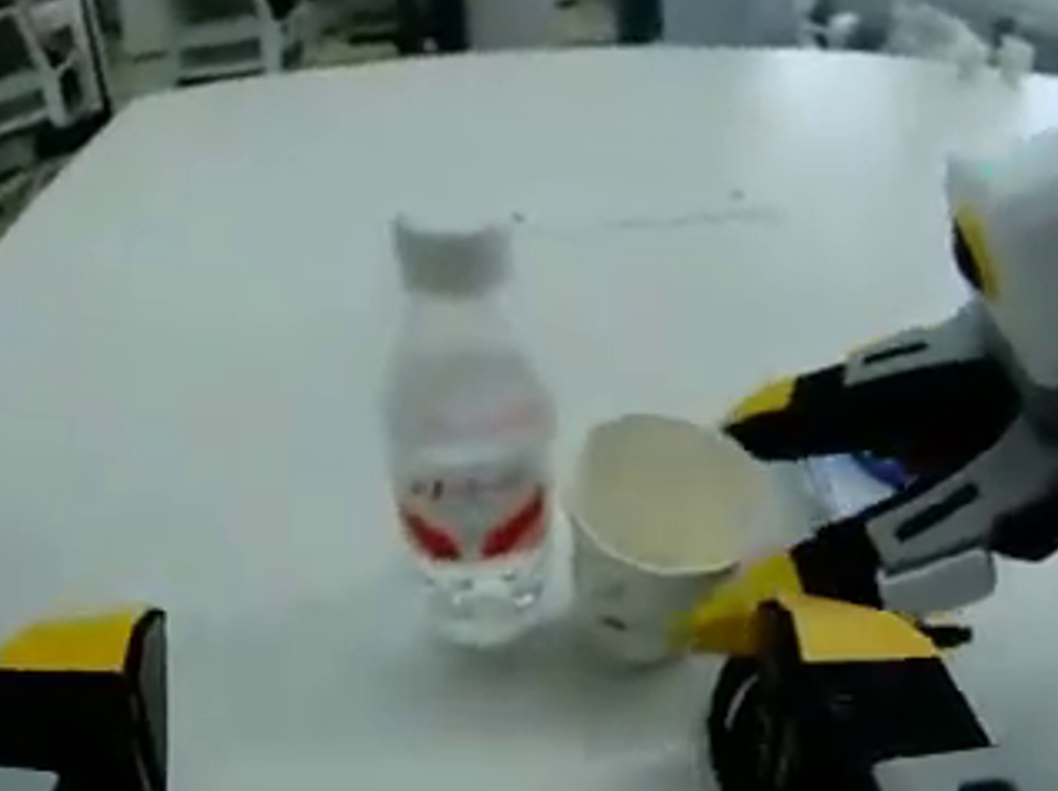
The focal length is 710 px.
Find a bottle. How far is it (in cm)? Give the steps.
Pixel: (472, 422)
Endpoints: (388, 430), (552, 430)
Size in pixels = 552 - 388 = 164 px
True size ≈ 4.9 cm
Depth = focal length × true size / size in pixels = 710 × 4.9 / 164 = 21.2 cm
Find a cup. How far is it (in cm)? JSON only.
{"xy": [672, 505], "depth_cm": 25.0}
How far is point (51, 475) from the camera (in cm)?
35.2
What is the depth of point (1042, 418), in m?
0.138
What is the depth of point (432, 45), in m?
2.792
